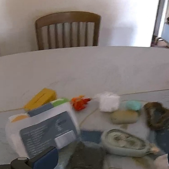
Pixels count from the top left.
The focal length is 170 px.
Of the two, the white pack at (x=44, y=128) and the spot at (x=126, y=1), the one nearest the camera is the white pack at (x=44, y=128).
The yellow box at (x=40, y=98) sits 33.2cm from the camera.
The photo places the spot at (x=55, y=155) at a depth of 11.9cm.
